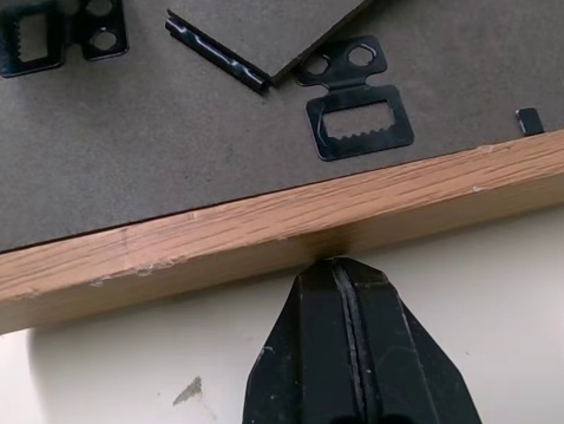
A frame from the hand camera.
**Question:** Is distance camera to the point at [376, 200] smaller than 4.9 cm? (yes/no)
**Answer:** No

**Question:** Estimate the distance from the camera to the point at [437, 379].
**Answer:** 6.3 cm

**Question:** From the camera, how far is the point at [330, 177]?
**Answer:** 8.9 cm

